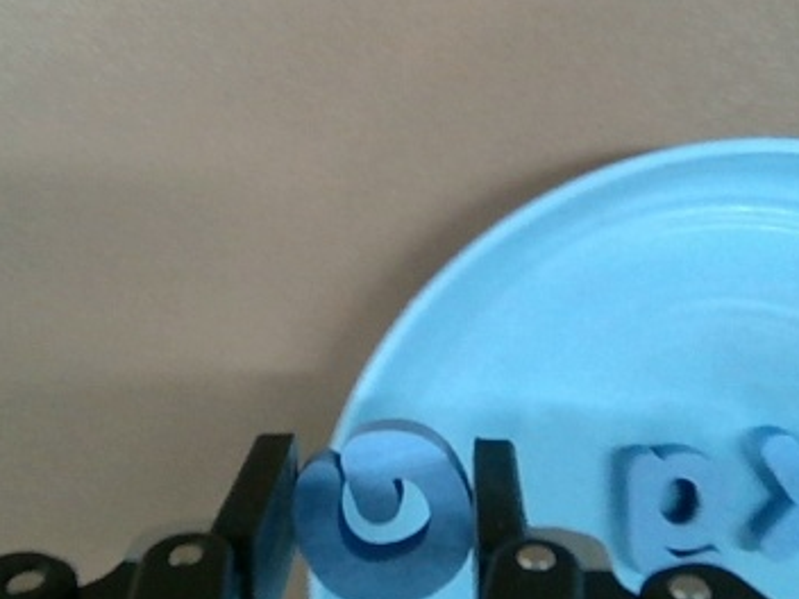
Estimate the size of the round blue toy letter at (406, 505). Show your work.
Real size: about 3.1 cm
Edge pixels: (305, 557), (463, 477)
Size in the image = sqrt((463 - 305)^2 + (557 - 477)^2) = 177 px
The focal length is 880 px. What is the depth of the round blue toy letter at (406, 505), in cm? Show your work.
Depth = focal length * real size / size in the image = 880 * 3.1 / 177 = 15.4 cm
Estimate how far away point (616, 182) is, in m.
0.190
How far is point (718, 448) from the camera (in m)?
0.216
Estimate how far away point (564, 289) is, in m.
0.210
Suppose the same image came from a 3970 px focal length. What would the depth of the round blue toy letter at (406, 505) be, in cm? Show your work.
Depth = focal length * real size / size in the image = 3970 * 3.1 / 177 = 69.5 cm
